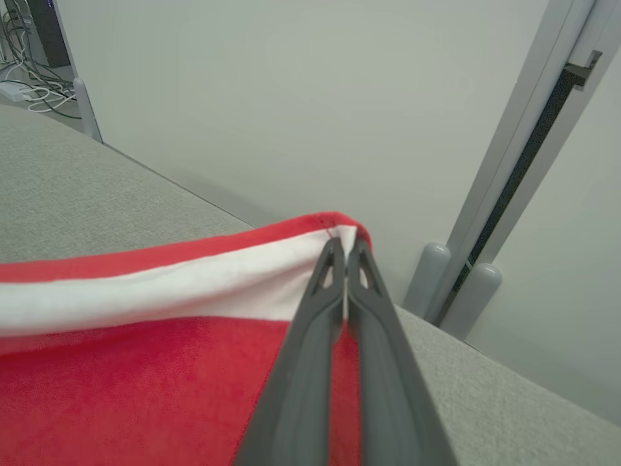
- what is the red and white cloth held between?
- the gripper's two fingers
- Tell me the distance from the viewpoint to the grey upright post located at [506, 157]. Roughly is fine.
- 34 centimetres
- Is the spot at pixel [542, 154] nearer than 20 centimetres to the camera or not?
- no
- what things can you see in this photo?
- a red and white cloth, a dark gripper, a grey speckled surface, pale panels with rounded grey posts, and some tangled cables.
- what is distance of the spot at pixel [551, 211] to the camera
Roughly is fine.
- 33 centimetres
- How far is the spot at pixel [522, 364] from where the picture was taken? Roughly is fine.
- 45 centimetres
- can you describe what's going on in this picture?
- a dark two-fingered gripper is pinching the edge of a red and white cloth over a grey speckled surface, with pale panels behind it.
